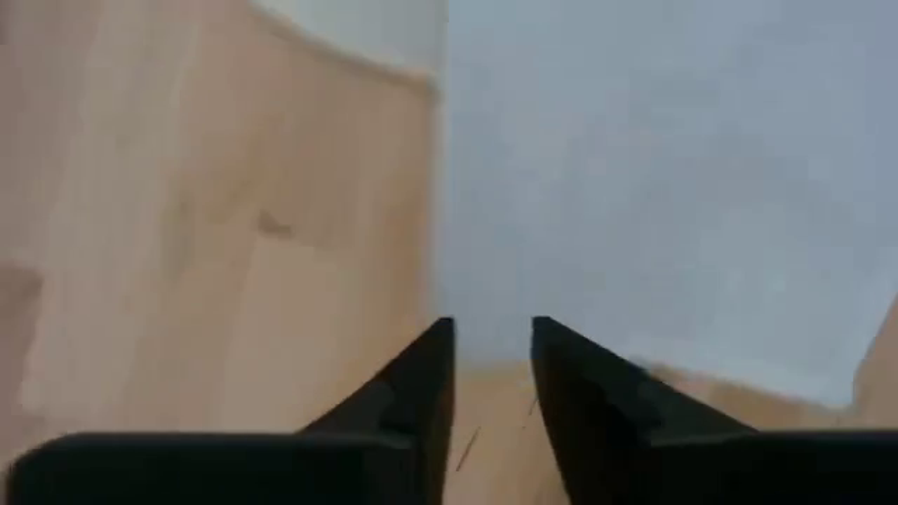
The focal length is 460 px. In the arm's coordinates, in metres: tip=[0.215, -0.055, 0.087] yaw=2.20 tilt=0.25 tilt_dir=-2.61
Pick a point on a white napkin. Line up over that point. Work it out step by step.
White napkin: at (668, 184)
Spot straight below the gripper: (470, 276)
Offset right in the image ≈ 0.089 m
Offset up in the image ≈ 0.042 m
Image right, in the arm's axes = (cos(yaw), sin(yaw)) = (cos(2.20), sin(2.20)) = (-0.589, 0.808)
Image up, in the arm's axes = (-sin(yaw), cos(yaw)) = (-0.808, -0.589)
Move = offset right · image right + offset up · image up = 0.089 · (-0.589, 0.808) + 0.042 · (-0.808, -0.589) = (-0.086, 0.047) m
New position = tip + move = (0.215, -0.055) + (-0.086, 0.047) = (0.129, -0.008) m
Distance to move = √((-0.086)² + 0.047²) = 0.098 m
Lined up to begin with (within 0.02 m)? 0.098 ≥ 0.02, so no
